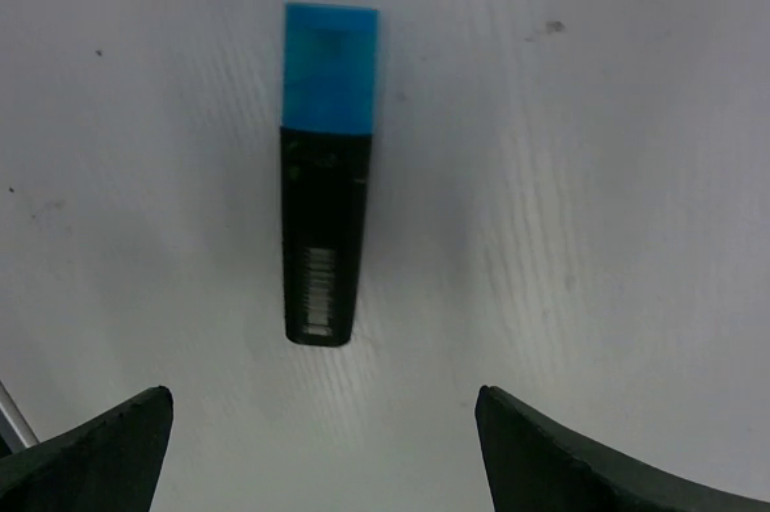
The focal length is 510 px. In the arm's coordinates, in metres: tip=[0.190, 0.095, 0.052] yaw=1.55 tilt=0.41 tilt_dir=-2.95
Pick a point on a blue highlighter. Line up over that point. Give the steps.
Blue highlighter: at (331, 40)
Going straight down, the gripper lands at: (345, 339)
Error right in the picture: about -0.004 m
Error up in the picture: about 0.095 m
Picture right, in the arm's axes = (cos(yaw), sin(yaw)) = (cos(1.55), sin(1.55)) = (0.021, 1.000)
Picture up, in the arm's axes = (-sin(yaw), cos(yaw)) = (-1.000, 0.021)
Move = error right * picture right + error up * picture up = -0.004 * (0.021, 1.000) + 0.095 * (-1.000, 0.021) = (-0.095, -0.002) m
Goal = tip + move = (0.190, 0.095) + (-0.095, -0.002) = (0.095, 0.093) m
Length of the move = sqrt((-0.095)^2 + (-0.002)^2) = 0.095 m
Lined up already (within 0.02 m)? 0.095 >= 0.02, so no
